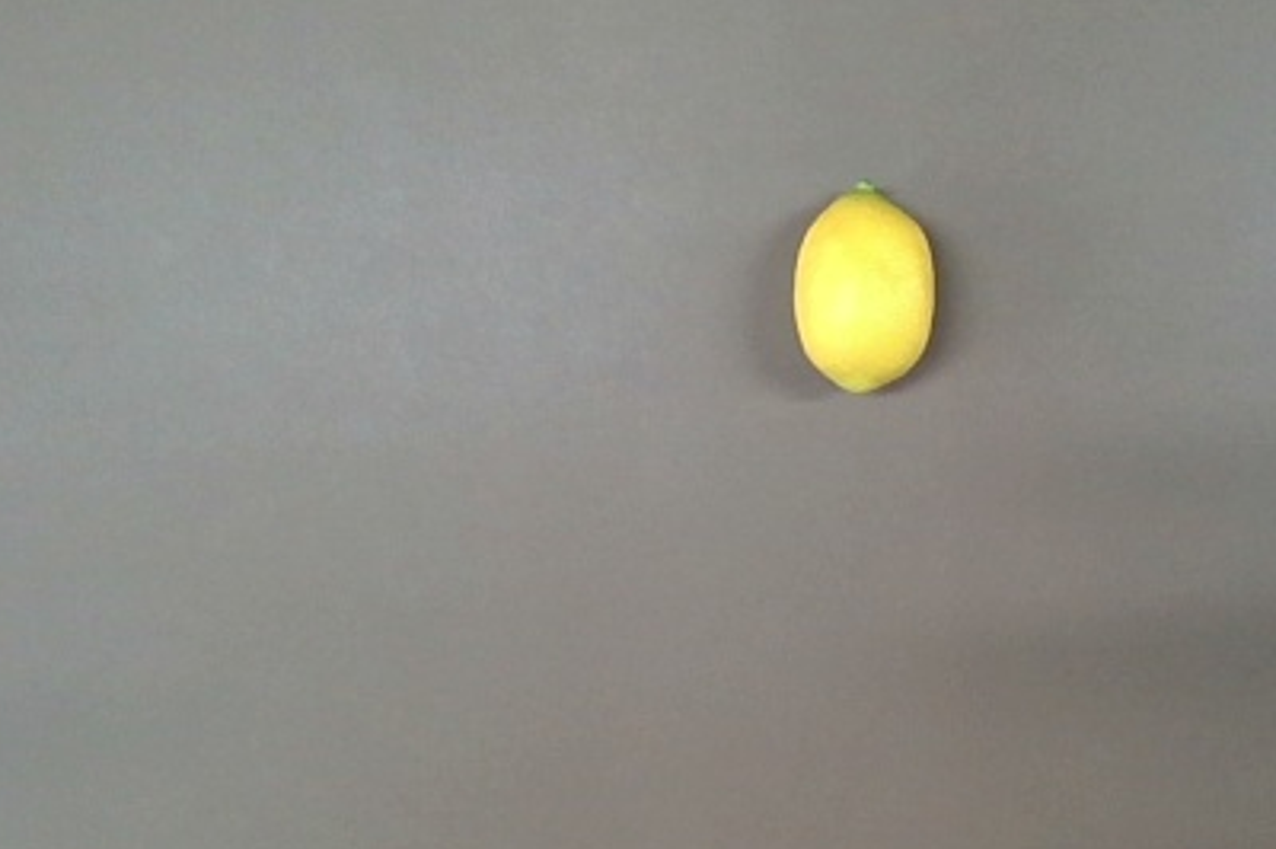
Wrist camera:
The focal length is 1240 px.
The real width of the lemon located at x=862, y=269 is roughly 6.0 cm.
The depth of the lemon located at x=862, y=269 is 52.6 cm.
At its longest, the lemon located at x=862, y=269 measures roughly 9.2 cm.
